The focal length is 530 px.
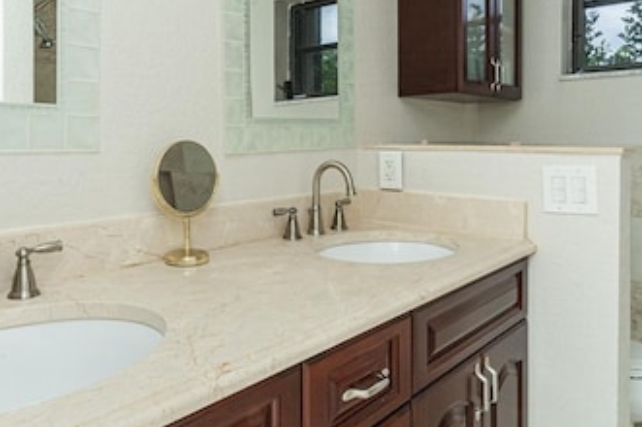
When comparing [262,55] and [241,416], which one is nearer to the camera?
[241,416]

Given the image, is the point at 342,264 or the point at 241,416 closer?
the point at 241,416

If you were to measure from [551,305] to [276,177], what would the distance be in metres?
0.83

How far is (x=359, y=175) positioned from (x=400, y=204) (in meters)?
0.19

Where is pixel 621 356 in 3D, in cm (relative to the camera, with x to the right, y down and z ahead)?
(75, 35, 150)

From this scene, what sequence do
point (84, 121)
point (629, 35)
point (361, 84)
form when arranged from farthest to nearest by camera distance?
point (629, 35)
point (361, 84)
point (84, 121)

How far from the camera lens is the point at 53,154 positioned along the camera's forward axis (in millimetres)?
1039

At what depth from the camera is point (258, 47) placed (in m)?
1.47

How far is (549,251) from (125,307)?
1131 millimetres

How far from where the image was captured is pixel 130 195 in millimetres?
1196

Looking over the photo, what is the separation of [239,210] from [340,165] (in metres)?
0.32

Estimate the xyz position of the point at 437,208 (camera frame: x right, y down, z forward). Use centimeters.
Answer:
(35, -3, 171)

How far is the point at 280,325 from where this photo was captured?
33.4 inches

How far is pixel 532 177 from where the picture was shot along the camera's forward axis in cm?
153

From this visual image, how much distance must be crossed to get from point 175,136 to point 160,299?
476 millimetres

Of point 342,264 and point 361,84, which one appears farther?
point 361,84

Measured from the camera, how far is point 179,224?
51.1 inches

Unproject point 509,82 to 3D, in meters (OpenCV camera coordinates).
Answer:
(0.80, -0.58, 2.33)

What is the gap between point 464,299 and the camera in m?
1.24

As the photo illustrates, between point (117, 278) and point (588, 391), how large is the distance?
4.02 ft

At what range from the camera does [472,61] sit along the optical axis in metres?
2.04

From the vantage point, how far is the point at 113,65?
1.12 meters

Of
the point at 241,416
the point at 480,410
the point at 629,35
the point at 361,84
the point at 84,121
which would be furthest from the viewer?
the point at 629,35
